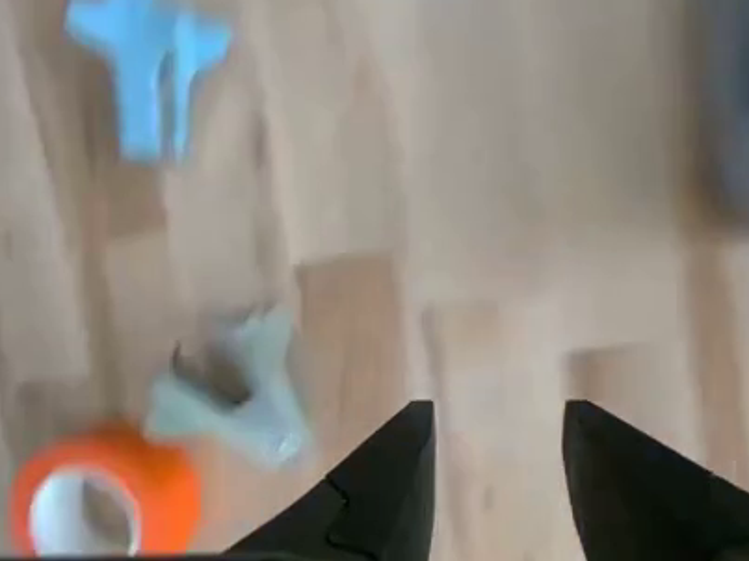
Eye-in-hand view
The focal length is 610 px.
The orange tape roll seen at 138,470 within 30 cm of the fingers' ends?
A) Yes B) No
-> A)
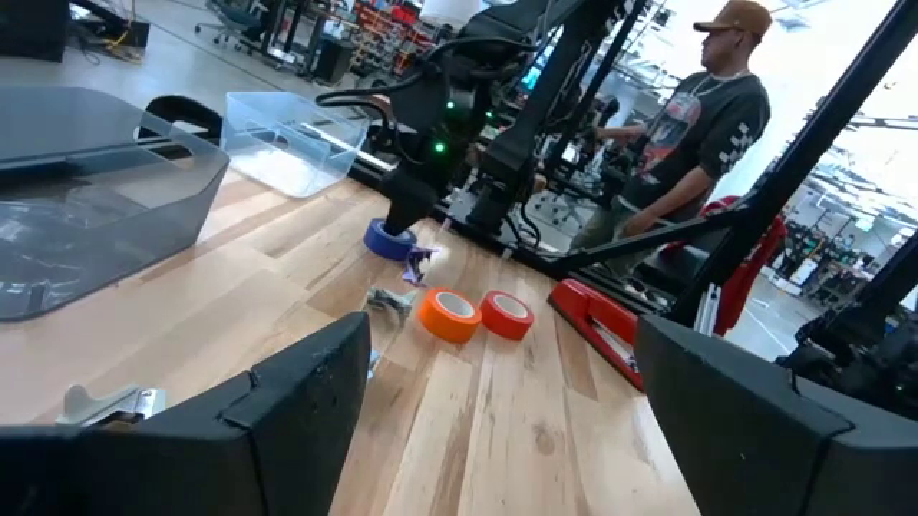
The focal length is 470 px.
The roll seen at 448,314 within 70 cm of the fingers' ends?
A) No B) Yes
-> B)
